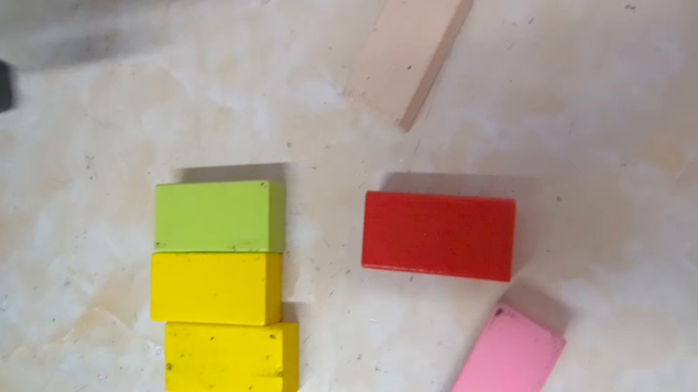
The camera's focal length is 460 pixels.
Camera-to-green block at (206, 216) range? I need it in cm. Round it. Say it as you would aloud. twenty-one centimetres
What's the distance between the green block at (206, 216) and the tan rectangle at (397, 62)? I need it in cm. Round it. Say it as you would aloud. eleven centimetres
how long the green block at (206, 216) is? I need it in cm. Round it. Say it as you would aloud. six centimetres
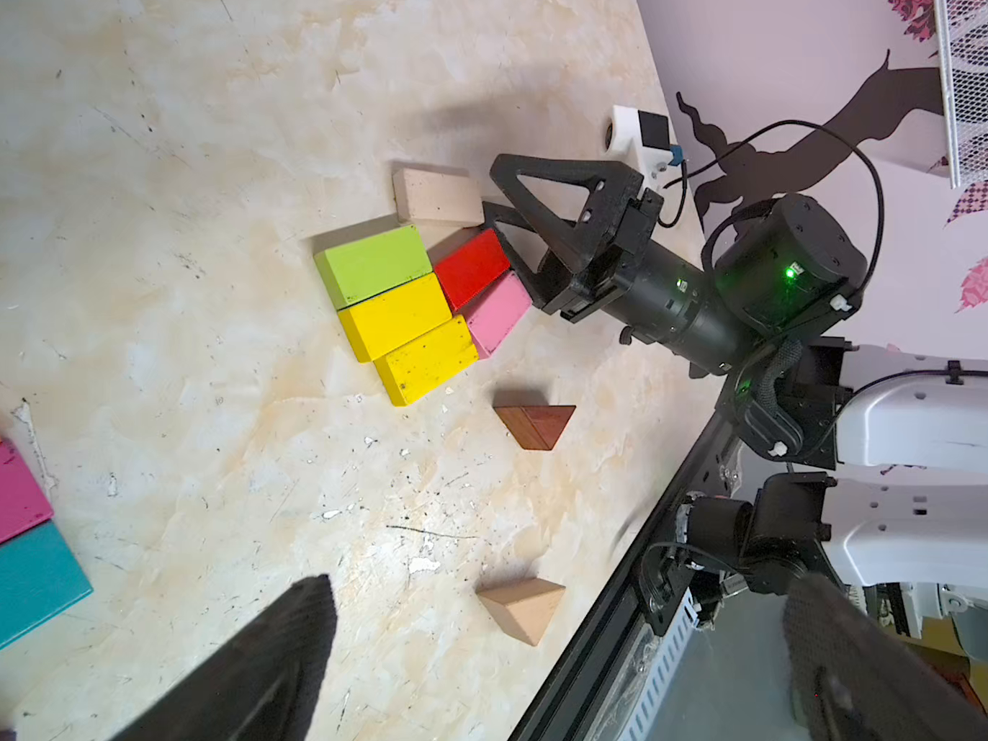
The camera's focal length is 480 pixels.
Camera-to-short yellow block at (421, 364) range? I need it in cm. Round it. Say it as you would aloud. twenty-eight centimetres
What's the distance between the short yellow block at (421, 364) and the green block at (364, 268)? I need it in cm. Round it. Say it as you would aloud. six centimetres
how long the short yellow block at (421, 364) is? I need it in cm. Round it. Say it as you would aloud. six centimetres
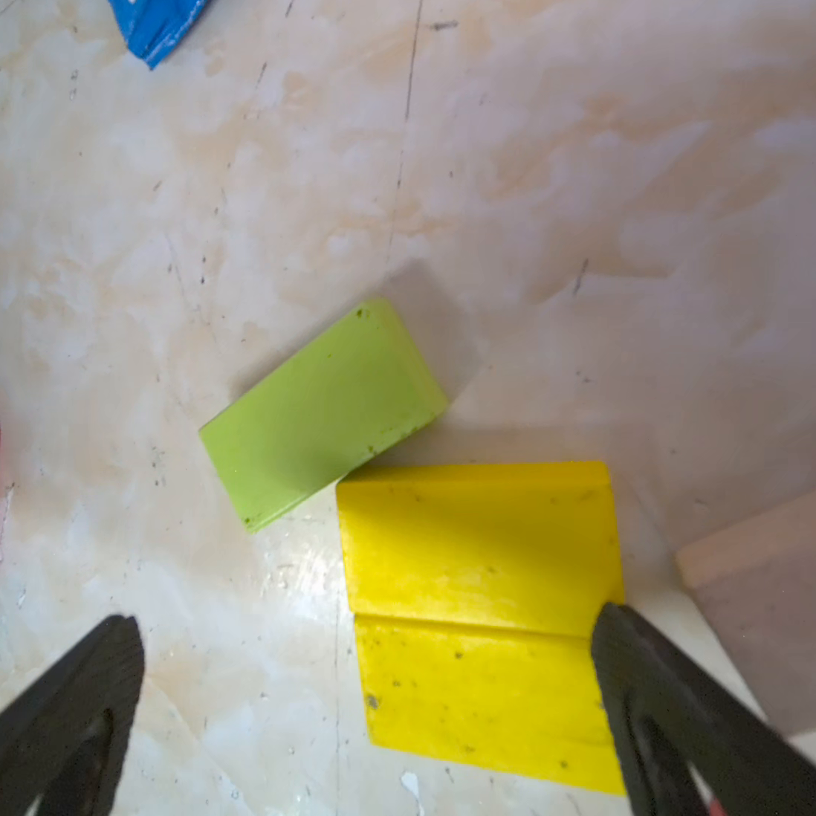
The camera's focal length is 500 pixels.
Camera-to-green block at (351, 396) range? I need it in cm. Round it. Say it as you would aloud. twelve centimetres
